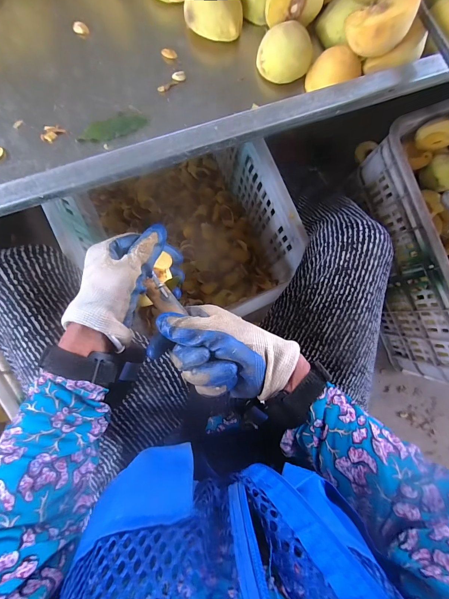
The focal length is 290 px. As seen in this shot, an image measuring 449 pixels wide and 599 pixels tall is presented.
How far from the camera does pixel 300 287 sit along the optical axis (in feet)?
1.254

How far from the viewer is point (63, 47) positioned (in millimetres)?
338

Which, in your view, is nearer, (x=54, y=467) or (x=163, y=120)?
(x=54, y=467)

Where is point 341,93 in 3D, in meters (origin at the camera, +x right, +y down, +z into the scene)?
(0.119, -0.209, 0.293)

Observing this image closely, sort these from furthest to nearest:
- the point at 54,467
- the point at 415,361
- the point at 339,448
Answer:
the point at 415,361
the point at 339,448
the point at 54,467

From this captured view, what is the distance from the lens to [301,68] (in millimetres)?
337

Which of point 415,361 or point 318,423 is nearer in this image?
point 318,423

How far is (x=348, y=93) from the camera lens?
294mm

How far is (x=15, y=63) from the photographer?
335mm

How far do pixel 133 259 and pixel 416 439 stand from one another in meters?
0.851

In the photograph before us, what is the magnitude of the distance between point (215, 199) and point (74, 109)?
38.1 centimetres

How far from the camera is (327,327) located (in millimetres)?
357

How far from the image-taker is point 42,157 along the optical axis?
1.052ft

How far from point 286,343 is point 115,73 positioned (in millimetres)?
361

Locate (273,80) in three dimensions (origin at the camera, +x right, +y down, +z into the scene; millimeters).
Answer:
(58, -256, 339)

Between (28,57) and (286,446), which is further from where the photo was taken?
(28,57)

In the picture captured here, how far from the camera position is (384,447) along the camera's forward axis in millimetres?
249

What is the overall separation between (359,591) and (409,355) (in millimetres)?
654

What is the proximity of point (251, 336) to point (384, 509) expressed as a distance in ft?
0.587

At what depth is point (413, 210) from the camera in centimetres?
50.1

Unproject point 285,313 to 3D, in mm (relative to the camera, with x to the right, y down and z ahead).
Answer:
(82, 19, 383)

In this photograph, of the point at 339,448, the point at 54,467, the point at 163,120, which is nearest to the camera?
the point at 54,467
